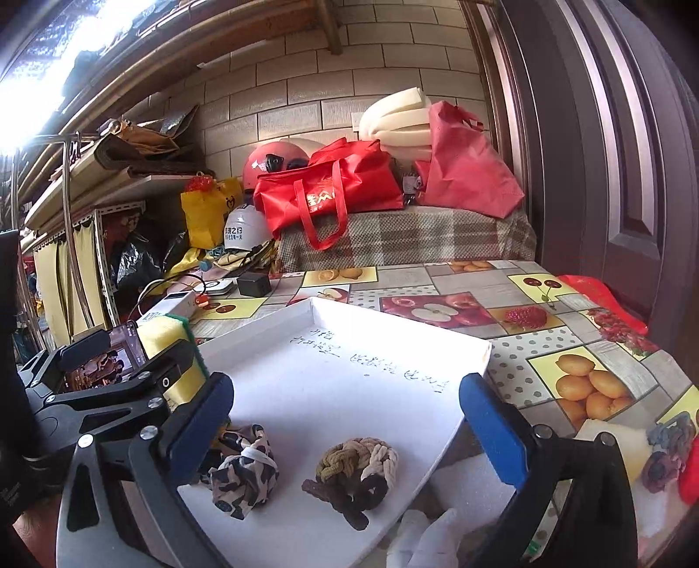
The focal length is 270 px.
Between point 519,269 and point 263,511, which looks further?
point 519,269

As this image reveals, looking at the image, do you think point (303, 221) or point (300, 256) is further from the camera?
point (300, 256)

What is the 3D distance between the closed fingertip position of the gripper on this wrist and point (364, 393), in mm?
125

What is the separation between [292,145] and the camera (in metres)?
0.811

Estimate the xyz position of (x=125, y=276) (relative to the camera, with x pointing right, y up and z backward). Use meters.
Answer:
(-0.844, 0.074, -0.772)

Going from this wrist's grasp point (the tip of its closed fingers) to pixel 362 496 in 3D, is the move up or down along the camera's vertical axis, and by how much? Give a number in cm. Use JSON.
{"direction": "down", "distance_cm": 8.2}

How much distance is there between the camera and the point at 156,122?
65.2cm

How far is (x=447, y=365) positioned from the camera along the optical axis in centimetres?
25.4

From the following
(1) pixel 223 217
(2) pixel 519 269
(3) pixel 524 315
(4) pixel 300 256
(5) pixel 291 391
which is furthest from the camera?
(1) pixel 223 217

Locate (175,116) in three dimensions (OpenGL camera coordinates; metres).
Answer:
(-0.760, 0.801, -0.817)

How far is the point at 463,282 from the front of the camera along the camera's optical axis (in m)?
0.477

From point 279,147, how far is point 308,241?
0.366 metres

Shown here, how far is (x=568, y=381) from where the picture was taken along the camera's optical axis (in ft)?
0.656

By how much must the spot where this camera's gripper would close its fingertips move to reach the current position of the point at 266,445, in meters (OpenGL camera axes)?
(-0.053, -0.060, -0.021)

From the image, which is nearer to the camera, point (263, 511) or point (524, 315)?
point (263, 511)

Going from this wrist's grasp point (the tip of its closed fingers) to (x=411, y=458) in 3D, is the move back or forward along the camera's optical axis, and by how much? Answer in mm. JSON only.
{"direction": "forward", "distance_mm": 37}

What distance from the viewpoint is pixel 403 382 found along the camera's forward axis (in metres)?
0.250

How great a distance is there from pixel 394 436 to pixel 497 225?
0.617 metres

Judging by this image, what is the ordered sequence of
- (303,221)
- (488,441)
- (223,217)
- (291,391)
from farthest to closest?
(223,217), (303,221), (291,391), (488,441)

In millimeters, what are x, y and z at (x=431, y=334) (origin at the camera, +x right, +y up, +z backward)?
(87, -39, -263)

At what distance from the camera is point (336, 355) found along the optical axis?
0.304 m

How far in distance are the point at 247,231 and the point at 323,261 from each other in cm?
30.0

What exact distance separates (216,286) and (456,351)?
1.669ft

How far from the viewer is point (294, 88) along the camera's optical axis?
850mm

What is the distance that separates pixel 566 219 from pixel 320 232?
2.383ft

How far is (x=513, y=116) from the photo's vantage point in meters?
0.585

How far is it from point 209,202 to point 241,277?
46.0cm
